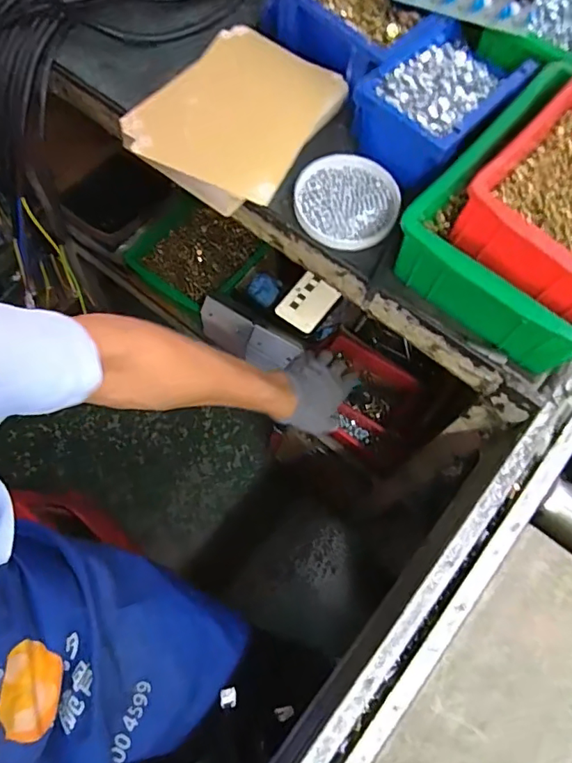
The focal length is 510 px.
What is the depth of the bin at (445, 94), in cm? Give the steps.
Edge pixels: (534, 62), (404, 193)
True size ≈ 17.5 cm
Apparent size = √((534 − 404)² + (193 − 62)²) = 185 px
Depth = focal length × true size ÷ apparent size = 510 × 17.5 ÷ 185 = 48.2 cm
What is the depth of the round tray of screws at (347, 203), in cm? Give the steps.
Edge pixels: (293, 203), (401, 203)
True size ≈ 10.4 cm
Apparent size = 401 − 293 = 108 px
Depth = focal length × true size ÷ apparent size = 510 × 10.4 ÷ 108 = 49.1 cm
